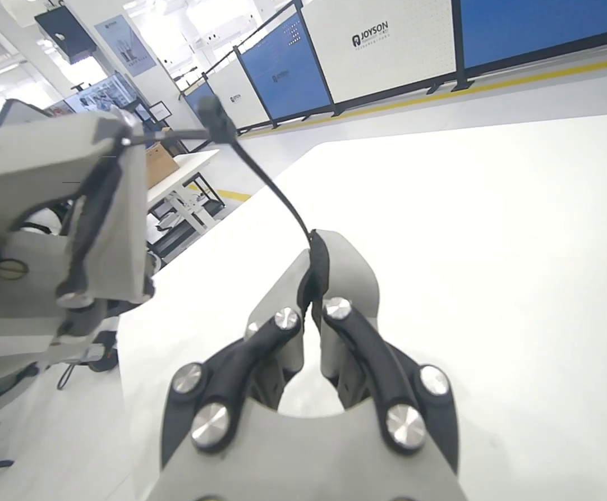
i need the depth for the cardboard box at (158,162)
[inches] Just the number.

57.7

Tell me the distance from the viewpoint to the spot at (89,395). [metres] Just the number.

1.495

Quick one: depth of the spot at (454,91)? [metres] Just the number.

1.986

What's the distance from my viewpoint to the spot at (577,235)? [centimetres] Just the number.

19.3

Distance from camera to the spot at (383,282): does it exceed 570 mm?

No.

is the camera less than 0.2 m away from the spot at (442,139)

No.

